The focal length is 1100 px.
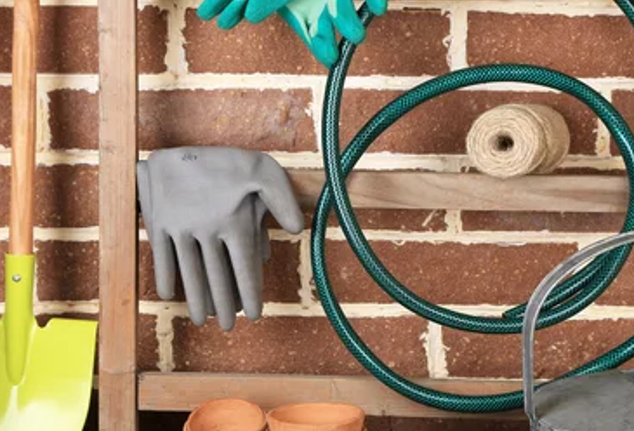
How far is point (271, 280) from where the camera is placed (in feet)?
4.58

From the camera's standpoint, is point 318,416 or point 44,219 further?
point 44,219

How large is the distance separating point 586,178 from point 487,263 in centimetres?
19

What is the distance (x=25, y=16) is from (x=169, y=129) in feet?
0.72

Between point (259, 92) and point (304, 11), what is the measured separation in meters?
0.18

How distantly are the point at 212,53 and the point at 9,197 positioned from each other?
0.31 metres

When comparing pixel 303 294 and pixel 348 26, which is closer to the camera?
pixel 348 26

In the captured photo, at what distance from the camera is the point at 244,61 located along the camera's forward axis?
4.44ft

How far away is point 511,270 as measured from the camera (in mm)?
1385

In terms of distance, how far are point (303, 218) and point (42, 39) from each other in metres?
0.40

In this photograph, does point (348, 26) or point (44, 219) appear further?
point (44, 219)

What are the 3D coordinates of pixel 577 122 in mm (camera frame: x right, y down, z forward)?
(319, -114, 1354)

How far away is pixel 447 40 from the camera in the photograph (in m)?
1.34

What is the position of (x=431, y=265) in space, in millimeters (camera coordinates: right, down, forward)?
(145, 63, 1386)

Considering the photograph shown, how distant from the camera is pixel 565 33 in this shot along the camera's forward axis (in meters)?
1.34

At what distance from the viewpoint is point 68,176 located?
138 centimetres

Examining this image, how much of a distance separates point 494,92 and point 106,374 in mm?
578

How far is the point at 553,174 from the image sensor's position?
1.33m

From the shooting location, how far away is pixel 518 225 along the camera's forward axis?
1.38 m

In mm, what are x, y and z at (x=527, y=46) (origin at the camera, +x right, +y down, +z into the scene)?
(255, -205, 1344)

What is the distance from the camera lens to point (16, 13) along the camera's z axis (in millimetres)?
1276
